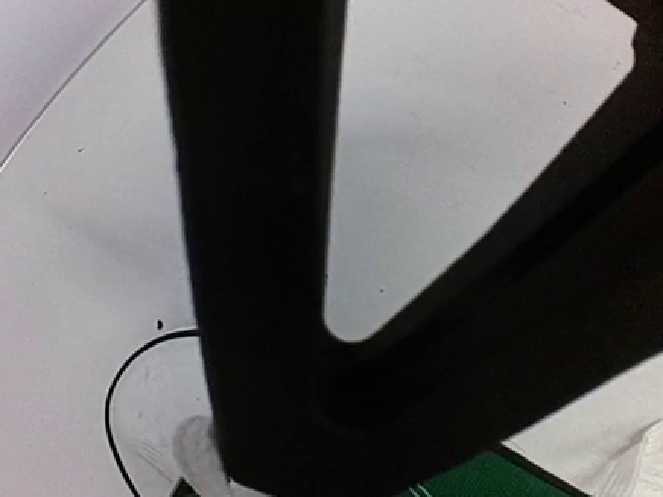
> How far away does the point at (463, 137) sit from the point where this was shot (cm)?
22.5
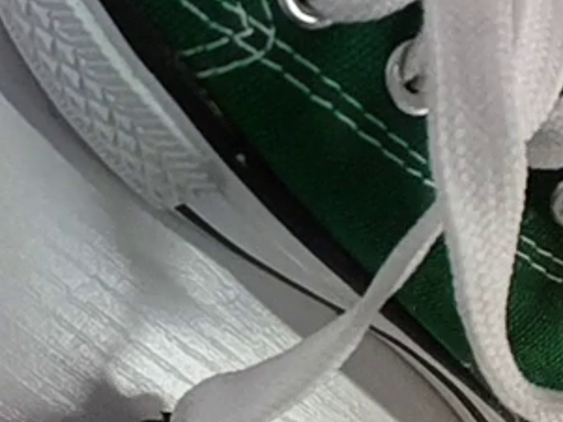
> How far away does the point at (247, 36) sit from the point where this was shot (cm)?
7.1
